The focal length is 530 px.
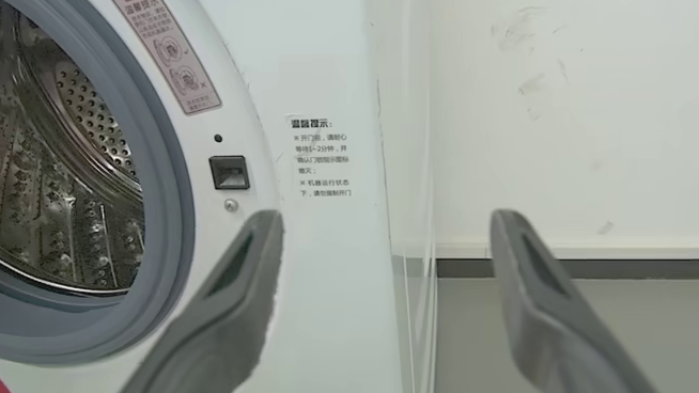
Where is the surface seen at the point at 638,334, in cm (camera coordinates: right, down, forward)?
(46.5, 22.3, 81.8)

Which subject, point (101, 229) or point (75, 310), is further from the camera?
point (101, 229)

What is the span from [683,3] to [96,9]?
0.79 m

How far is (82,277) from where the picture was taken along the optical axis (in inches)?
25.51

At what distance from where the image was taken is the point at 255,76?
282 millimetres

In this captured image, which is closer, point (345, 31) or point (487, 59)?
point (345, 31)

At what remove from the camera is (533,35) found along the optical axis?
0.81 m

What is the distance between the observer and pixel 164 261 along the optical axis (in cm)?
37.2

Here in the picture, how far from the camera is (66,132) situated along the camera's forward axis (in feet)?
2.58

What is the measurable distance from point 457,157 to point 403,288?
597mm

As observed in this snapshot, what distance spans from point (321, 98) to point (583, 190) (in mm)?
749

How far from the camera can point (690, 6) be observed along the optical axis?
0.74 meters

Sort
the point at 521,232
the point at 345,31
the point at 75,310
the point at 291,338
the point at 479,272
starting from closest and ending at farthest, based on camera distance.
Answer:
the point at 521,232, the point at 345,31, the point at 291,338, the point at 75,310, the point at 479,272

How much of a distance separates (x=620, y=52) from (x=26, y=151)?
0.89 metres

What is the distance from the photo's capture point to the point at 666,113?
2.667 ft

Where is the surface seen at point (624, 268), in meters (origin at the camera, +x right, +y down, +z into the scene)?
(0.503, 0.132, 0.933)

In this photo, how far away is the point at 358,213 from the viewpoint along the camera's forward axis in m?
0.31

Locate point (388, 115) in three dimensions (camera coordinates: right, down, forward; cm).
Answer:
(2.3, -4.7, 30.8)

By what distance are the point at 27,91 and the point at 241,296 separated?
816mm

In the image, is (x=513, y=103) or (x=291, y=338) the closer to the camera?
(x=291, y=338)

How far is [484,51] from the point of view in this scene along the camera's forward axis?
84.2cm

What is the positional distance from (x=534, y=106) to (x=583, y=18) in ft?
0.50

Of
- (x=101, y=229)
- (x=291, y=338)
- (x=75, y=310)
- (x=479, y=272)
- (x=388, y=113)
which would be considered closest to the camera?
(x=388, y=113)
